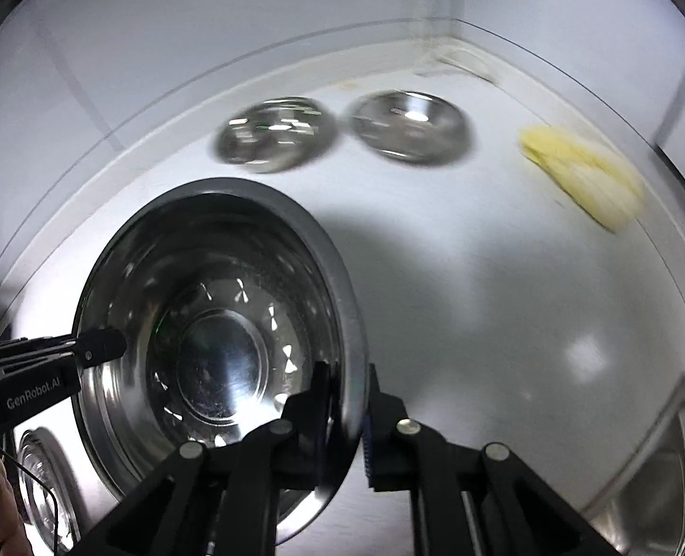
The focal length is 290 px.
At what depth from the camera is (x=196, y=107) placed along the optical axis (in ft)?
0.964

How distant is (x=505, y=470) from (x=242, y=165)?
335mm

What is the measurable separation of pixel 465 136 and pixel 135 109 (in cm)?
39.7

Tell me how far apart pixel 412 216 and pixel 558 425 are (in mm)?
205

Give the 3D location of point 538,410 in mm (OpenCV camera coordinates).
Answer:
(139, 92, 154)

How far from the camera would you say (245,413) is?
0.457 feet

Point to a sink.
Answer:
[658,487]

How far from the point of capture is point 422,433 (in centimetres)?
6.9

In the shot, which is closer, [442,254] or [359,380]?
[359,380]

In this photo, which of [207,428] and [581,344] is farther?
[581,344]

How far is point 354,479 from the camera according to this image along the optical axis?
15.2 cm

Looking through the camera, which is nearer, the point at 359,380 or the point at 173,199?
the point at 359,380

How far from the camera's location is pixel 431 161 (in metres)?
0.266

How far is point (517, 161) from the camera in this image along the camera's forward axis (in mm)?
257

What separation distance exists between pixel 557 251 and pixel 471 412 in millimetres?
163

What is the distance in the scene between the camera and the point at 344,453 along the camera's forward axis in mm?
82

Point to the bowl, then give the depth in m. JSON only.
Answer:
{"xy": [197, 269], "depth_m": 0.148}

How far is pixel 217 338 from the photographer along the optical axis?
146 millimetres

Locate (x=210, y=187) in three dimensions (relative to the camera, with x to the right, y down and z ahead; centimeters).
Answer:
(-5.8, -4.1, 11.5)
